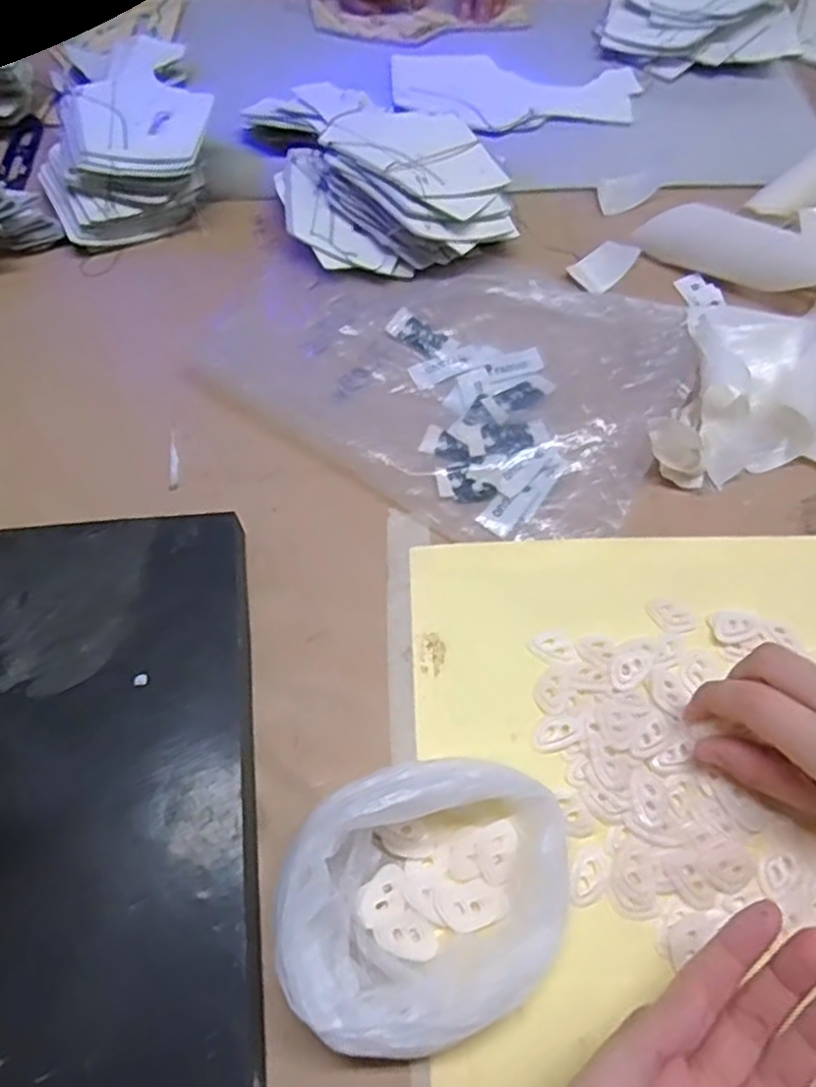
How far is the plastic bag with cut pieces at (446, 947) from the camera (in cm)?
29.2
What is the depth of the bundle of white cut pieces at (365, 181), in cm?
52.1
